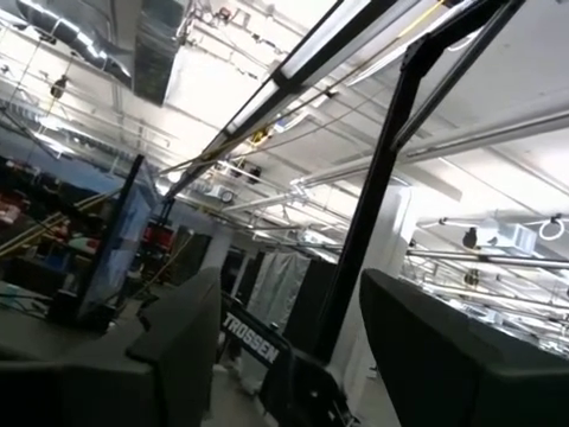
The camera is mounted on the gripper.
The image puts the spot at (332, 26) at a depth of 65.4 inches.
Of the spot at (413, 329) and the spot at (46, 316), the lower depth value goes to the spot at (413, 329).
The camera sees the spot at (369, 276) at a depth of 3.9 inches.
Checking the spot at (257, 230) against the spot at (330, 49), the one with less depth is the spot at (330, 49).
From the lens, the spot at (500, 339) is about 2.7 inches away.
